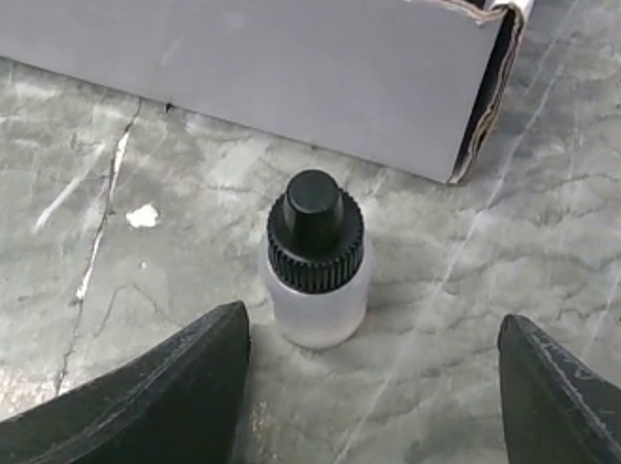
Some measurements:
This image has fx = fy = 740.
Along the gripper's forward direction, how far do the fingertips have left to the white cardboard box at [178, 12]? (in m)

about 0.044 m

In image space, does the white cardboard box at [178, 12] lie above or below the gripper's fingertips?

above

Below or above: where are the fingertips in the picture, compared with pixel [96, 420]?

above

